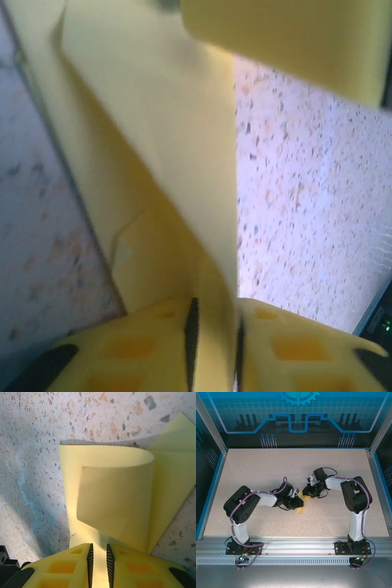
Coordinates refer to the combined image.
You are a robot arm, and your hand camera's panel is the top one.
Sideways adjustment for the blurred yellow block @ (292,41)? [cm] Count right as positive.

+1.1

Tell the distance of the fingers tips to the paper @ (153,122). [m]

0.057

